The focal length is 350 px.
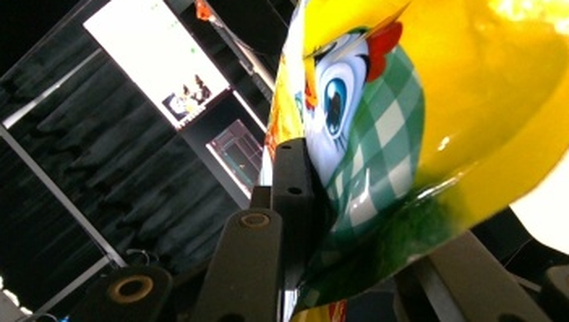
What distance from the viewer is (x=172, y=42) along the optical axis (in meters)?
2.104

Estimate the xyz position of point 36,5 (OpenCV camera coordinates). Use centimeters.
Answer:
(-97.0, -60.9, 143.6)

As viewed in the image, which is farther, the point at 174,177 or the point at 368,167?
the point at 174,177

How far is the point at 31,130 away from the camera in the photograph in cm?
267.9

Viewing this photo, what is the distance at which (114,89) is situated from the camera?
267.2cm

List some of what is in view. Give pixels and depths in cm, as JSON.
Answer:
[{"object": "snack bag", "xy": [410, 138], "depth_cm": 6.1}]

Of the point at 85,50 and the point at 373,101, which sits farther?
the point at 85,50

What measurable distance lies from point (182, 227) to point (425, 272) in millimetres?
2673

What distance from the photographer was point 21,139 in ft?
8.765

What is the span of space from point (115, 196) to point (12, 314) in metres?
0.974

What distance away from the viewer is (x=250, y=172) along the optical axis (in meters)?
2.039

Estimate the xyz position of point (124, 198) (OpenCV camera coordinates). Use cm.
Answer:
(-116.8, 27.4, 261.7)

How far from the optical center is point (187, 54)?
6.898ft

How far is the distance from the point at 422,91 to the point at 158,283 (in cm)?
5.6

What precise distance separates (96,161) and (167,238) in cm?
77.8

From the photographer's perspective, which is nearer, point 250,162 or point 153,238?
point 250,162

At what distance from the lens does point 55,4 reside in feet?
4.708

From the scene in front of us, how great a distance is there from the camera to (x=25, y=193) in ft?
8.556
